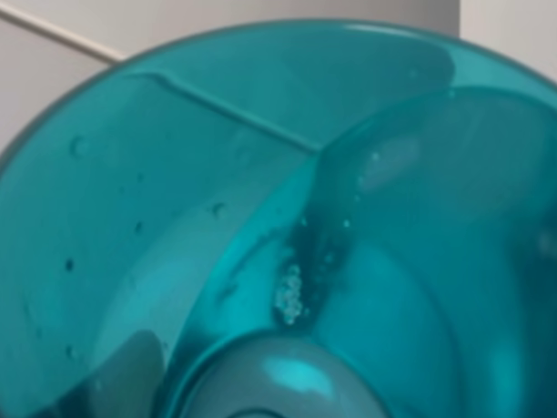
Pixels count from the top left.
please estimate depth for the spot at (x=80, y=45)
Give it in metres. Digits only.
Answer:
0.276
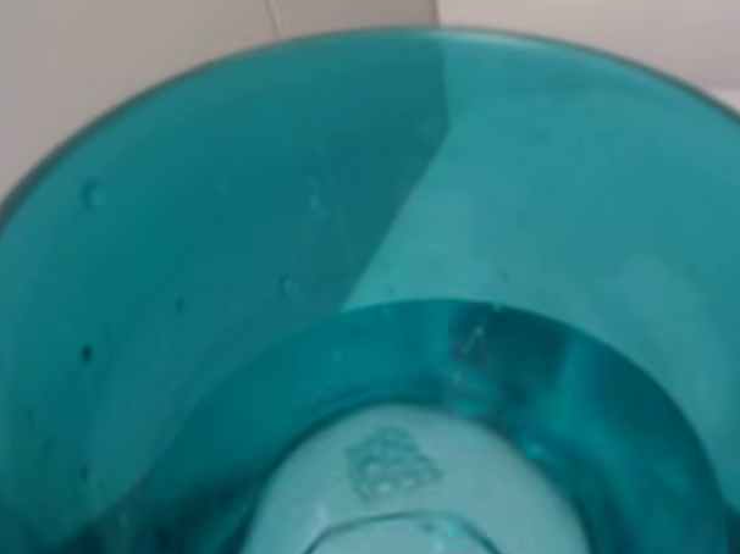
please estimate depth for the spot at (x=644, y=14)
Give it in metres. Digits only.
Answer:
0.688
